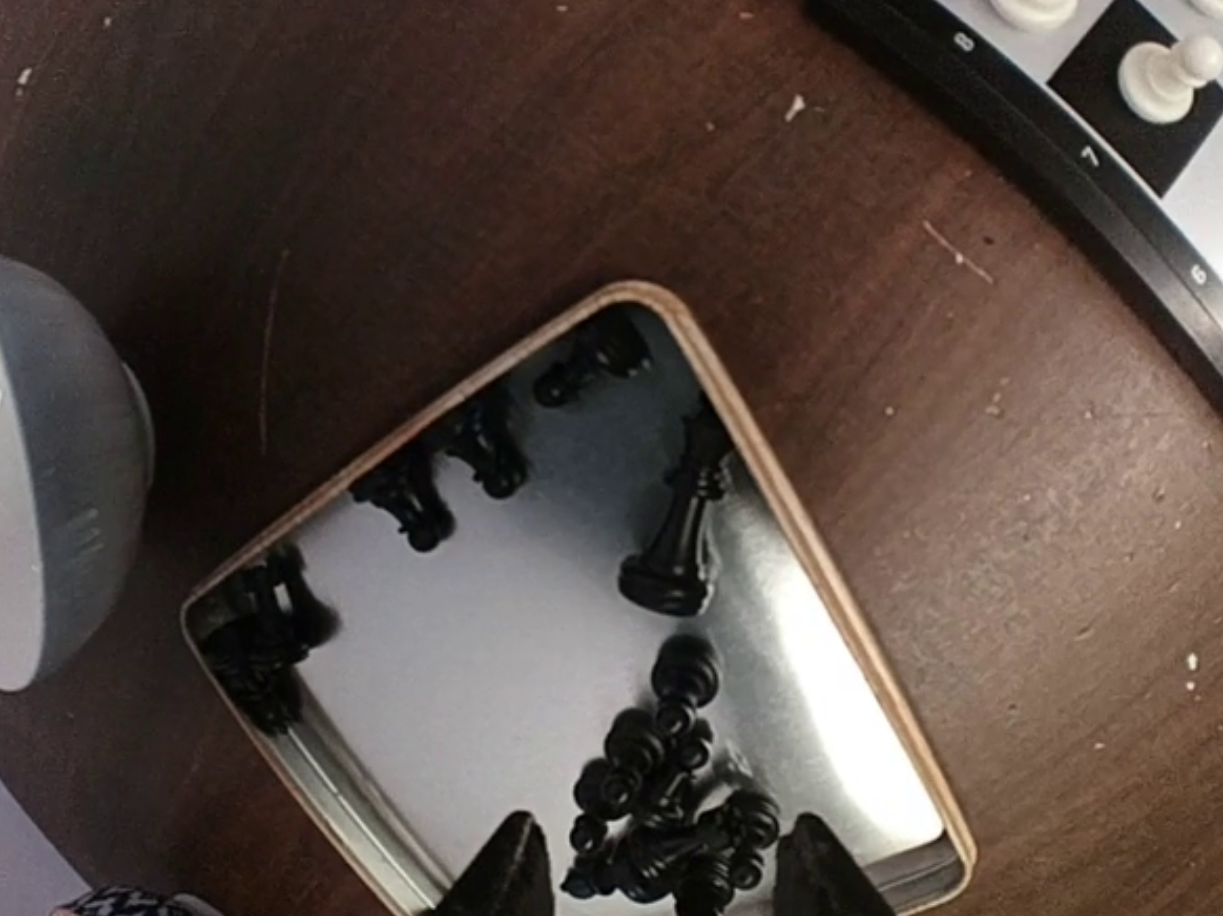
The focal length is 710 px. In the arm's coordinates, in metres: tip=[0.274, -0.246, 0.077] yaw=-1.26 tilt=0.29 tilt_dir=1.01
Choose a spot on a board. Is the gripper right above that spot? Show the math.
Board: pixel (1194, 202)
Spot straight below the gripper: (719, 654)
Error right in the picture ≈ 0.094 m
Error up in the picture ≈ 0.103 m
Picture right, in the arm's axes = (cos(yaw), sin(yaw)) = (cos(-1.26), sin(-1.26)) = (0.306, -0.952)
Picture up, in the arm's axes = (-sin(yaw), cos(yaw)) = (0.952, 0.306)
Move = error right * picture right + error up * picture up = 0.094 * (0.306, -0.952) + 0.103 * (0.952, 0.306) = (0.127, -0.058) m
Target = tip + move = (0.274, -0.246) + (0.127, -0.058) = (0.401, -0.304) m
Length of the move = sqrt(0.127^2 + (-0.058)^2) = 0.140 m
Lined up (within 0.02 m)? 0.140 >= 0.02, so no
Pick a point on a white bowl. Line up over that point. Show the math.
White bowl: pixel (59, 448)
Spot straight below the gripper: (719, 654)
Error right in the picture ≈ -0.136 m
Error up in the picture ≈ 0.053 m
Picture right, in the arm's axes = (cos(yaw), sin(yaw)) = (cos(-1.26), sin(-1.26)) = (0.306, -0.952)
Picture up, in the arm's axes = (-sin(yaw), cos(yaw)) = (0.952, 0.306)
Move = error right * picture right + error up * picture up = -0.136 * (0.306, -0.952) + 0.053 * (0.952, 0.306) = (0.009, 0.146) m
Target = tip + move = (0.274, -0.246) + (0.009, 0.146) = (0.283, -0.100) m
Length of the move = sqrt(0.009^2 + 0.146^2) = 0.146 m
Lined up already (within 0.02 m)? 0.146 >= 0.02, so no
